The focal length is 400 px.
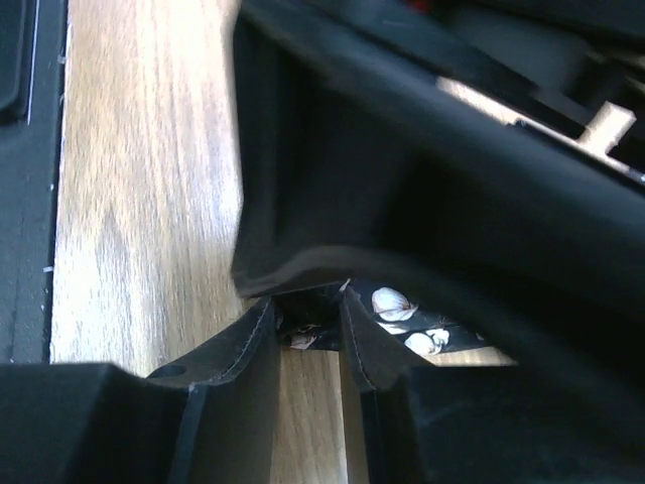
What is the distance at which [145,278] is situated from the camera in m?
0.142

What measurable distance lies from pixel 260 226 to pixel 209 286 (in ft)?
0.190

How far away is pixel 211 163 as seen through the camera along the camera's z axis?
16.4cm

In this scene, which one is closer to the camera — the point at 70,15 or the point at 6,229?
the point at 6,229

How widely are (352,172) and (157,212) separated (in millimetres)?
107

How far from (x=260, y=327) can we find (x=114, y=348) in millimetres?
63

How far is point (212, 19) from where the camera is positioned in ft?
0.610

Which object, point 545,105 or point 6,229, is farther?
point 6,229

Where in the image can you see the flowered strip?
(398, 303)

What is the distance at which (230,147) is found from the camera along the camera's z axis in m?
0.169

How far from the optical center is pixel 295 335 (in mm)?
146

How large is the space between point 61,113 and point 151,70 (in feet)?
0.132

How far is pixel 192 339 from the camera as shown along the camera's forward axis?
0.462ft

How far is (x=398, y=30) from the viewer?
51 mm

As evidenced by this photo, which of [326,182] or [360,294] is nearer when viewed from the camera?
[326,182]

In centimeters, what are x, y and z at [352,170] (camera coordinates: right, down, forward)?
(0.5, -1.2, 6.8)

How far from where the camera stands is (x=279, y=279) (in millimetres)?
92

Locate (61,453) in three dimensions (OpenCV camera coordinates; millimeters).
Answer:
(-21, 17, 31)
